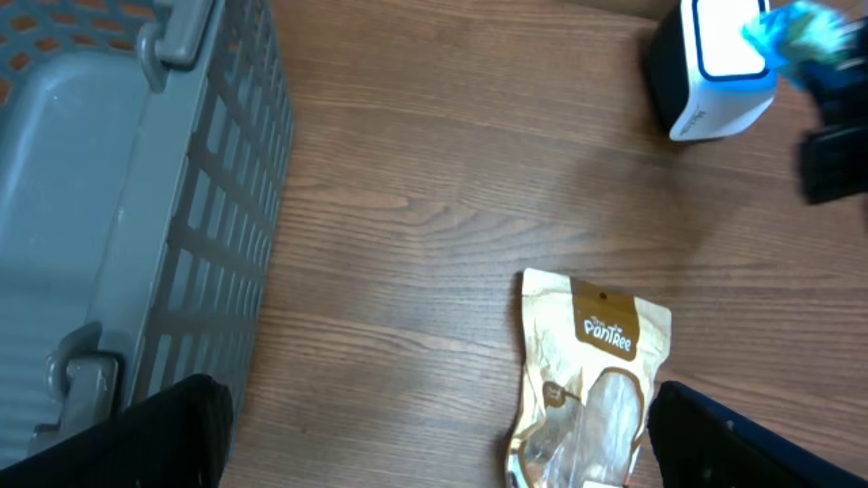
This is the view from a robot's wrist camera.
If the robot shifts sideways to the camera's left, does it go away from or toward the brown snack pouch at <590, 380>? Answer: away from
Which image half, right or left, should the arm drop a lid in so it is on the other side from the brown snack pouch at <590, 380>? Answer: left
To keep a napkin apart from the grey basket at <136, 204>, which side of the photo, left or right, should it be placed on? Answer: right
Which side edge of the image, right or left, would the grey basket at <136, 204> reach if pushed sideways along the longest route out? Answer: right
